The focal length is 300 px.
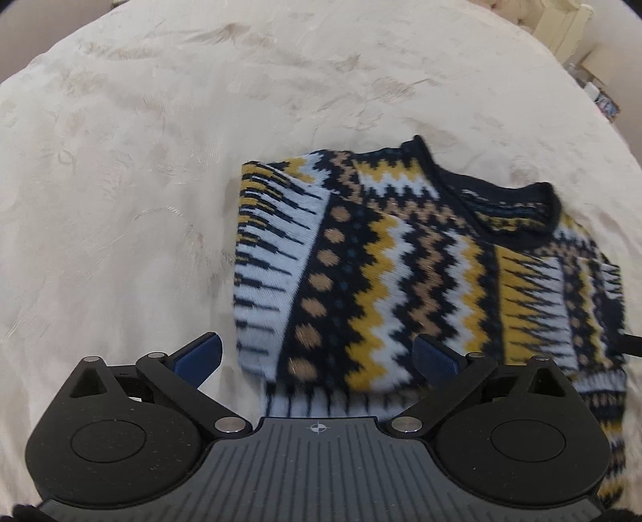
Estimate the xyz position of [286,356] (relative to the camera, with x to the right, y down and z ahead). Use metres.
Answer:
(-0.015, 0.043, 0.137)

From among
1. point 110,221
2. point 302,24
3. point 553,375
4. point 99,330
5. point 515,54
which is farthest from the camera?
point 515,54

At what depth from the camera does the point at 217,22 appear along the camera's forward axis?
1.042 ft

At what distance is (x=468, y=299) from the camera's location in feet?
0.549

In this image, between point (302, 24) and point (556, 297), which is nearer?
point (556, 297)

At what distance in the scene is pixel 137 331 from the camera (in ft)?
0.448

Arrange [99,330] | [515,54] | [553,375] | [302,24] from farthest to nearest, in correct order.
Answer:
[515,54] > [302,24] > [99,330] > [553,375]

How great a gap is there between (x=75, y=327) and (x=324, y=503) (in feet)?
0.549

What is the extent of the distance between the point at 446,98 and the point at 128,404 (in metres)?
0.399

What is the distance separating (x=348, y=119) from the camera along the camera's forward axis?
0.238 metres

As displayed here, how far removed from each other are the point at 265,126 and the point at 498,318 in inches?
8.72

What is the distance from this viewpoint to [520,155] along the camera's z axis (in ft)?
0.893

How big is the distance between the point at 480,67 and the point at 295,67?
0.392 metres

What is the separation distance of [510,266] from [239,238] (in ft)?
0.612

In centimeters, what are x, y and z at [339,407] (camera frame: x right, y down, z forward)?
(1.1, 6.9, 13.5)

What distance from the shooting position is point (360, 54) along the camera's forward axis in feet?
1.033

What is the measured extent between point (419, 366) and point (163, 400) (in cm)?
10.1

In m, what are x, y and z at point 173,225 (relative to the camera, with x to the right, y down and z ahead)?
(-0.088, -0.025, 0.166)

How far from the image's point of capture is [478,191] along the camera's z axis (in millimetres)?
229

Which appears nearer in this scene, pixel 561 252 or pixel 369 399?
pixel 369 399

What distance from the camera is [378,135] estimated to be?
235mm

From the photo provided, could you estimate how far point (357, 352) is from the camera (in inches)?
5.60

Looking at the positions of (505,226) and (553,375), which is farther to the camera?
(505,226)
